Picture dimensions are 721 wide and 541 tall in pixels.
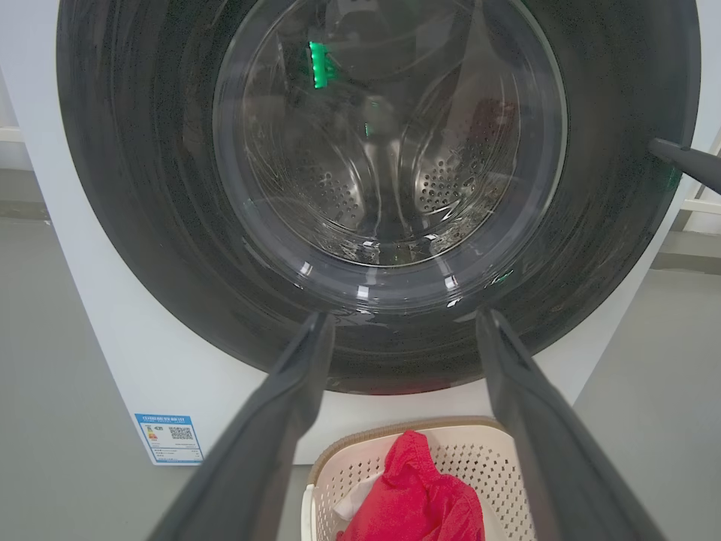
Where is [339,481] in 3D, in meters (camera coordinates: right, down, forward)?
(-0.026, 0.270, 0.458)

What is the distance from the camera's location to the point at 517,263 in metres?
0.375

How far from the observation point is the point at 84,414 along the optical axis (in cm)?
57.0

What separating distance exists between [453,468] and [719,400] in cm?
80.6

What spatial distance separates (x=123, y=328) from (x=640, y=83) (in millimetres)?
533

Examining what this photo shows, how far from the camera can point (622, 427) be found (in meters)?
0.676

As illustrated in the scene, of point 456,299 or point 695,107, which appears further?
point 456,299

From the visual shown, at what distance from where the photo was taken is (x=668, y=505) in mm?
539

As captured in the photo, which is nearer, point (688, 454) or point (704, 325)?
point (688, 454)

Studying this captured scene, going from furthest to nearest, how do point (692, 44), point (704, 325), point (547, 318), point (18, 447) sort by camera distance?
point (704, 325), point (18, 447), point (547, 318), point (692, 44)

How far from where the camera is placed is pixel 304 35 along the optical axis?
0.300 metres

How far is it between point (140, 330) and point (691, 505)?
900 mm

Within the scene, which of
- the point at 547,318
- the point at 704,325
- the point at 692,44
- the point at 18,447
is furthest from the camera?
the point at 704,325

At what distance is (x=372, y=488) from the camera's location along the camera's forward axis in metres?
0.463

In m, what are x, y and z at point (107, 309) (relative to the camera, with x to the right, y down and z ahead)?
(-0.258, 0.041, 0.397)

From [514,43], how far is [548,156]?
0.333ft

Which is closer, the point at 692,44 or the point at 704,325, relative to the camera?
the point at 692,44

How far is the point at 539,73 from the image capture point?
29.4 centimetres

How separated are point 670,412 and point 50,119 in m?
1.115

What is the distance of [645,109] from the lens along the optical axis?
26.7 centimetres

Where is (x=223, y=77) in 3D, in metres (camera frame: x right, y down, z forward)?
(-0.104, -0.148, 0.298)

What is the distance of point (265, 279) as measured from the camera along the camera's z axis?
0.382 metres
